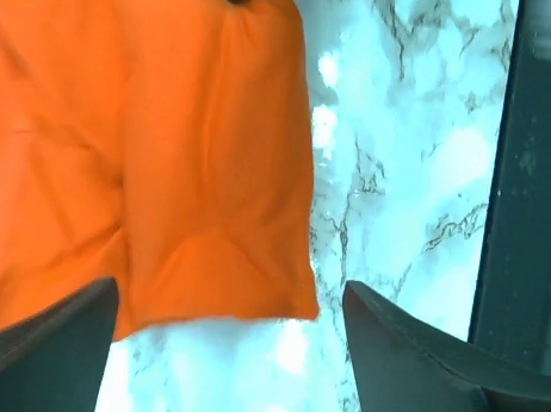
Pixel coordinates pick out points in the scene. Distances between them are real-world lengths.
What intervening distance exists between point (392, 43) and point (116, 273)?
0.182m

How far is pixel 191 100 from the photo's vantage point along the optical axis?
7.35 inches

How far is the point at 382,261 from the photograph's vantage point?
0.815 feet

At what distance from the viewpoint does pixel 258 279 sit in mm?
202

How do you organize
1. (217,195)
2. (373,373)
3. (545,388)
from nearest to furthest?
(545,388)
(373,373)
(217,195)

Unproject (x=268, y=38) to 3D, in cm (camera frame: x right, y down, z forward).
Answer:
(-0.3, -6.6, 18.7)

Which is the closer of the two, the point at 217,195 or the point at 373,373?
the point at 373,373

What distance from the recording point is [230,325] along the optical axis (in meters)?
0.232

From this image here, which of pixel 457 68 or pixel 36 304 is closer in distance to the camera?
pixel 36 304

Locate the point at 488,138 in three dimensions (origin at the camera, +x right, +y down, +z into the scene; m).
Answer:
(0.115, -0.036, 0.261)

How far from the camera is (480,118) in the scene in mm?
261

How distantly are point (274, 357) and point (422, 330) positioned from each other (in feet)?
0.488

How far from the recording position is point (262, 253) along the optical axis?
7.88 inches

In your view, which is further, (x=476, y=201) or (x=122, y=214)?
(x=476, y=201)

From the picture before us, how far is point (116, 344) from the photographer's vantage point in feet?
0.725

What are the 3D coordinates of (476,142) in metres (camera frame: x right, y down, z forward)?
(0.109, -0.034, 0.260)

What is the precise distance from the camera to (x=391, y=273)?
0.818 feet

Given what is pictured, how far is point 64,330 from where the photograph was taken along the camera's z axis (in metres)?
0.101

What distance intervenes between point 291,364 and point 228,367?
0.033 meters

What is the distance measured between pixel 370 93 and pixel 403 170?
0.044m

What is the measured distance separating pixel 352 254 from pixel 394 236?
0.98 inches

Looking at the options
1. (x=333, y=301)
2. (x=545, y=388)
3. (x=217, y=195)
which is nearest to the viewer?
(x=545, y=388)

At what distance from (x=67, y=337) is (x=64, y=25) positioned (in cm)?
15.7
